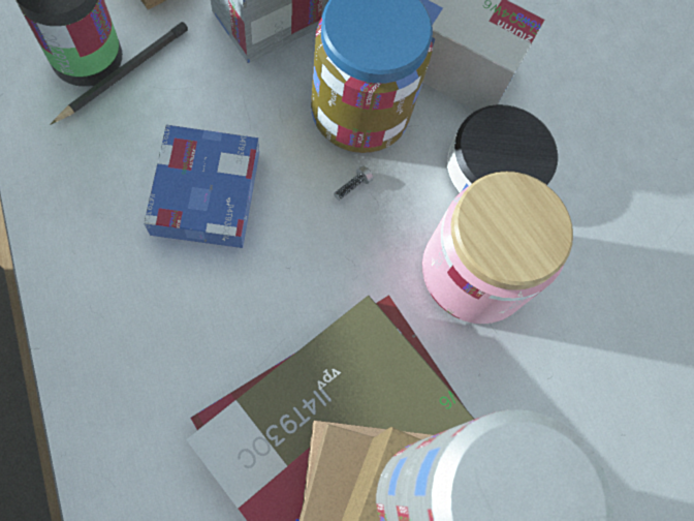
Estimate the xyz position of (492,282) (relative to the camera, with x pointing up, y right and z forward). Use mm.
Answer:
(-15, 95, 456)

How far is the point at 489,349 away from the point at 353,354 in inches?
4.77

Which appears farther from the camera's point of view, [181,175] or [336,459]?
[181,175]

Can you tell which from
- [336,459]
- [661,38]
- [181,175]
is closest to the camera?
[336,459]

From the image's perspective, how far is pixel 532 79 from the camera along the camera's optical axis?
620mm

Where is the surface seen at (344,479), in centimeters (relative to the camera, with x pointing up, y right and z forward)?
(-12.3, -0.1, 39.2)

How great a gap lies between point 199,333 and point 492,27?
0.330m

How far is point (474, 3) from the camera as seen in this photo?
1.822ft

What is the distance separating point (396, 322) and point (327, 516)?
0.161 m

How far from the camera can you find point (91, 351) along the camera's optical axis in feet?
1.674

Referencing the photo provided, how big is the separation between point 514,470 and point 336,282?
1.157 ft

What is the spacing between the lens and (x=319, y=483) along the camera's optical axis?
39.0 cm

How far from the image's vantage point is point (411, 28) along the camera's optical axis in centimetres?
48.5

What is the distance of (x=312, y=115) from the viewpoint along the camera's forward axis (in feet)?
1.904

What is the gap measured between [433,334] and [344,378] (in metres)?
0.098

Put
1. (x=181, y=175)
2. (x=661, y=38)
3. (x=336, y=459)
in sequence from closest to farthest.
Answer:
1. (x=336, y=459)
2. (x=181, y=175)
3. (x=661, y=38)

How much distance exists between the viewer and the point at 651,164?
602mm

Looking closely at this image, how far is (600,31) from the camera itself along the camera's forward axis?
2.110ft

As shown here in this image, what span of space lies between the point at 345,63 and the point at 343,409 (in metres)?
0.234

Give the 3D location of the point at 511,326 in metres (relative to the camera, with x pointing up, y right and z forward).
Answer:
(-0.051, 0.129, 0.545)

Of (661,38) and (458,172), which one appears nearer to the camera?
(458,172)

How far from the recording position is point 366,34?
48.0cm
